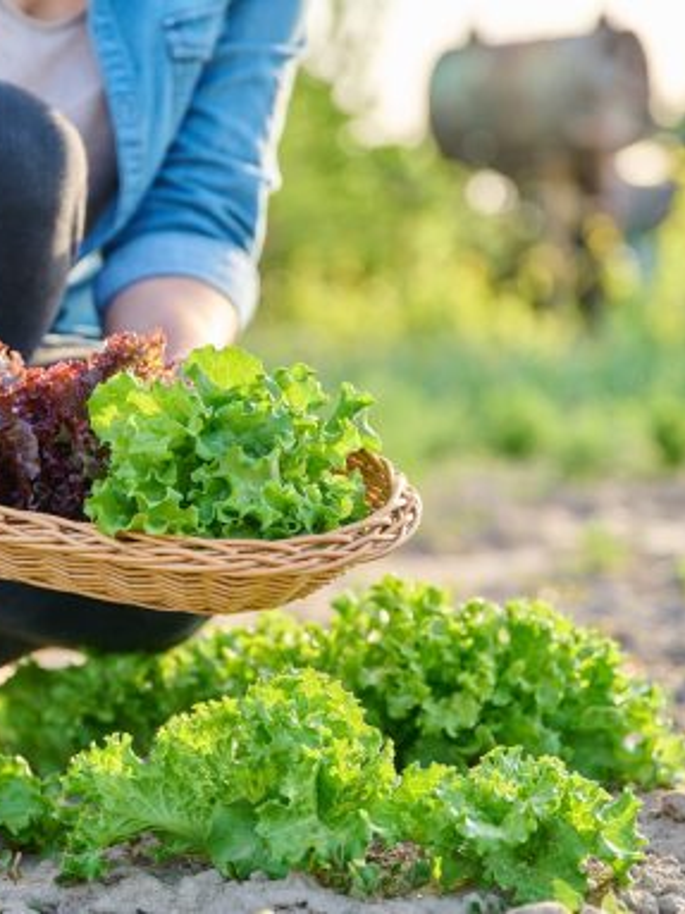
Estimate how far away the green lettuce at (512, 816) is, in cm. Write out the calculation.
Edges: (387, 798), (642, 850)
Real size ≈ 32.0 cm
Size in the image = √((642 - 387)² + (850 - 798)²) = 260 px
Focal length ≈ 1830 px
Depth = focal length · real size / size in the image = 1830 · 32.0 / 260 = 225.2 cm
